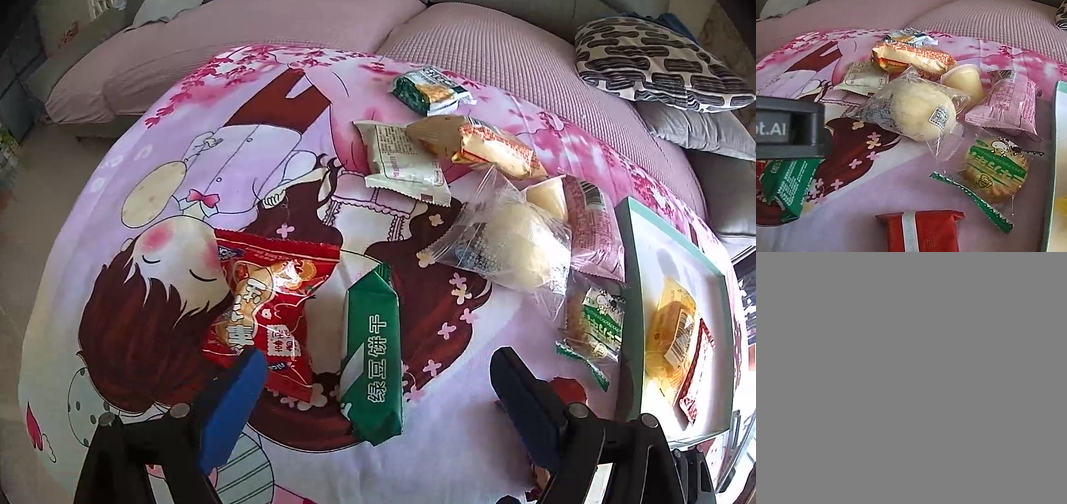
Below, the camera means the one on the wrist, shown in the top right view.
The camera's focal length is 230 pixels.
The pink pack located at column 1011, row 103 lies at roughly 18.2 cm from the camera.
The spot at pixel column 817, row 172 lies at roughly 19.4 cm from the camera.
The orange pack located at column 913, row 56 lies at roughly 23.6 cm from the camera.
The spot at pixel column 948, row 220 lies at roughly 12.5 cm from the camera.
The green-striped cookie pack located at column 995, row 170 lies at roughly 15.2 cm from the camera.
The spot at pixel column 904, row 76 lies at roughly 21.3 cm from the camera.
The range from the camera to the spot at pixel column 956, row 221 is 14.7 cm.
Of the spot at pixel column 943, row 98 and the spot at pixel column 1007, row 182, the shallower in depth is the spot at pixel column 1007, row 182.
